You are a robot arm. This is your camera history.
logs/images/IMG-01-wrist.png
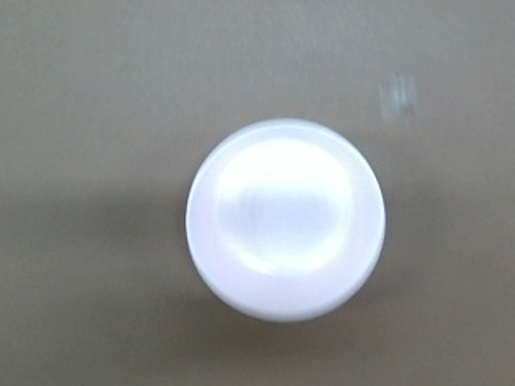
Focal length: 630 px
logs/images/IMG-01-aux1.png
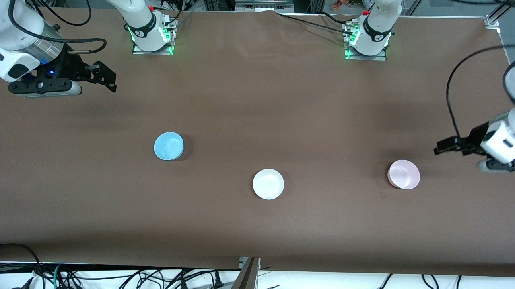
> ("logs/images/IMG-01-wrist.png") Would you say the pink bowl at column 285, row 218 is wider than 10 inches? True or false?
false
